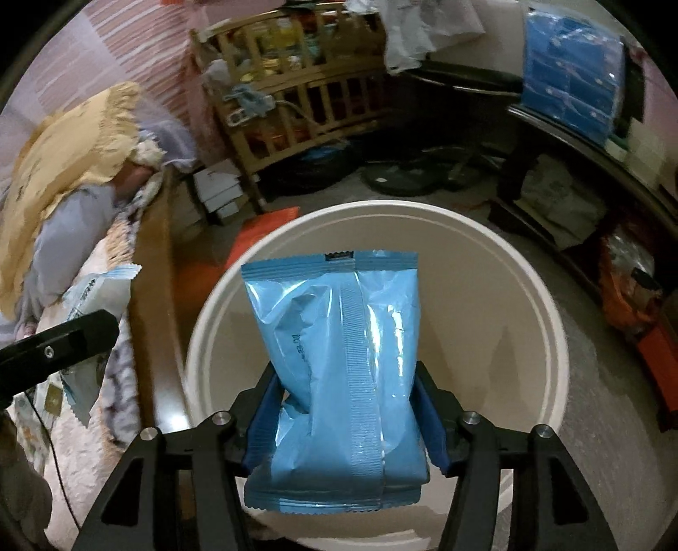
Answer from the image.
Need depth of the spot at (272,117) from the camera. It's roughly 30.1 inches from the lens.
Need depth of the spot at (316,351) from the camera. It's roughly 3.9 inches from the lens.
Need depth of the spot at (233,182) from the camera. It's roughly 36.9 inches from the lens.
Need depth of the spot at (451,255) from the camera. It's roughly 9.0 inches from the lens.
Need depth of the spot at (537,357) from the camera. It's roughly 5.7 inches from the lens.
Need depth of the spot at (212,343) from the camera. It's roughly 7.0 inches from the lens.
